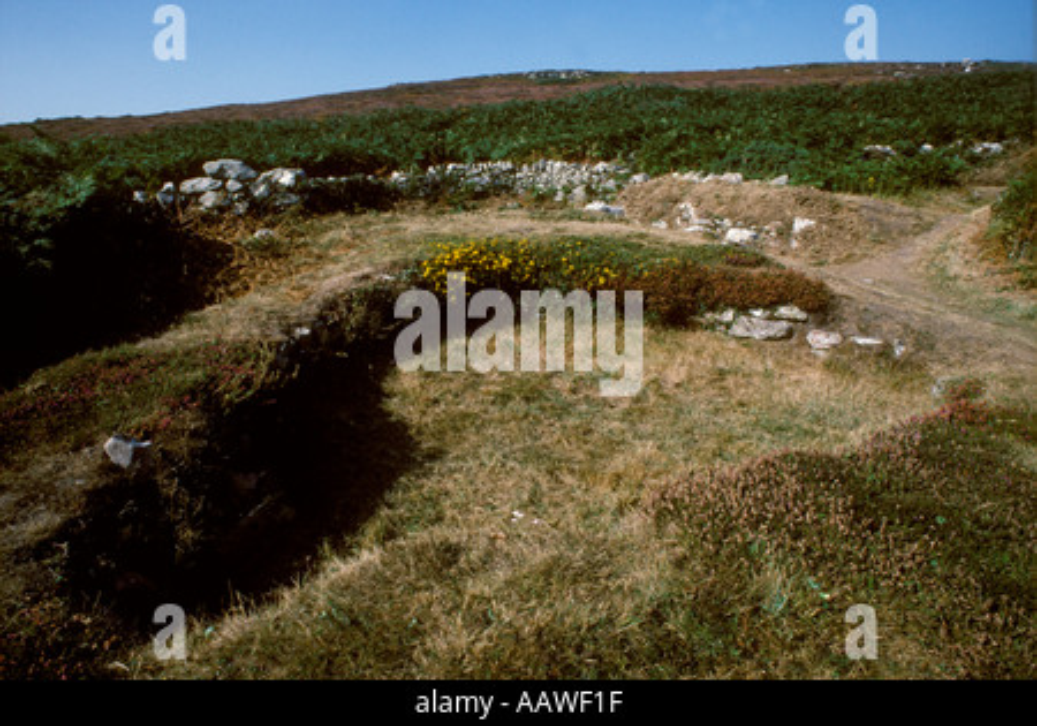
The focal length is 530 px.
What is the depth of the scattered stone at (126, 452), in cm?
387.9
